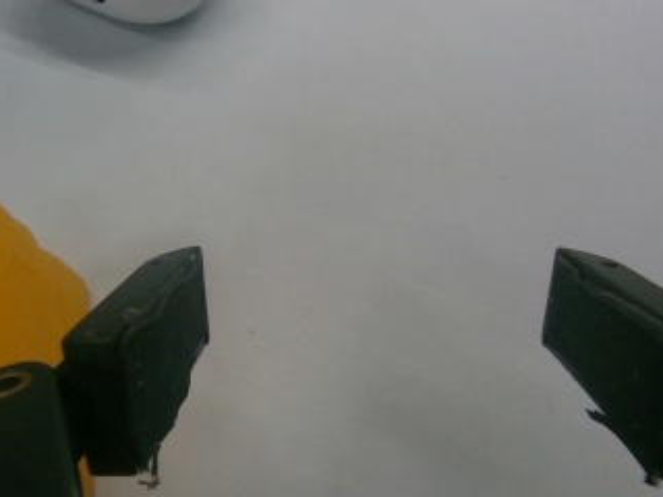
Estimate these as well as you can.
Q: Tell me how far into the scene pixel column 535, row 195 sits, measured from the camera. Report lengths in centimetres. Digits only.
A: 19.1
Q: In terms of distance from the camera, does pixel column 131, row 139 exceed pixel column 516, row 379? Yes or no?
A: Yes
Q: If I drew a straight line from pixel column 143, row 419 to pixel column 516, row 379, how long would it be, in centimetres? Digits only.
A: 12.8
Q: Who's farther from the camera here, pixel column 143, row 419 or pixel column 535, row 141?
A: pixel column 535, row 141
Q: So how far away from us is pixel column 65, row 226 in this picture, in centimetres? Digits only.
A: 18.8
